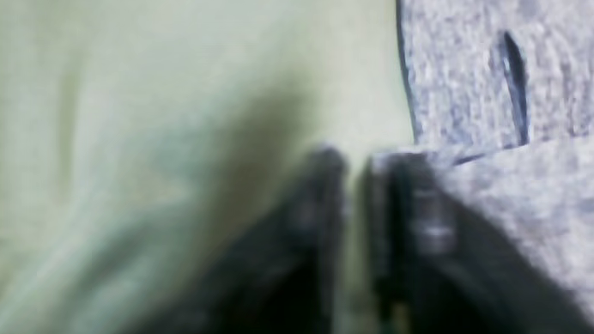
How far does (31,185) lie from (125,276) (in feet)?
0.104

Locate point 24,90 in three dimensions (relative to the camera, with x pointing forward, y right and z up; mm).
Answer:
(127, -64, 17)

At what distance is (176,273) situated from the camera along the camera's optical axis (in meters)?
0.112

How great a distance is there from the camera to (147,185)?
0.381 ft

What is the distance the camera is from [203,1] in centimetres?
12.8

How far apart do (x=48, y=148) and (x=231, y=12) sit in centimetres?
5.5

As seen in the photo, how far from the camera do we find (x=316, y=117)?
115 millimetres

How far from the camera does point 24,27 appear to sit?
129 mm

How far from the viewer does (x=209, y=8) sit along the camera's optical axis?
0.128 m

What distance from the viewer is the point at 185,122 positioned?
0.392 ft

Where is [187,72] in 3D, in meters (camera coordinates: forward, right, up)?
(0.123, -0.026, 0.022)

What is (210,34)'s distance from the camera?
126 millimetres

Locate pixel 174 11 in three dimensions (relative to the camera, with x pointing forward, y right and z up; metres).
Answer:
(0.128, -0.029, 0.038)

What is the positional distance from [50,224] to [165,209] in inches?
1.05

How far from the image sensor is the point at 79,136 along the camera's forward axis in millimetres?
122

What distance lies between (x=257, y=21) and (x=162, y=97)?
3.0 centimetres

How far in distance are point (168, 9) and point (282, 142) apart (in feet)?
0.151
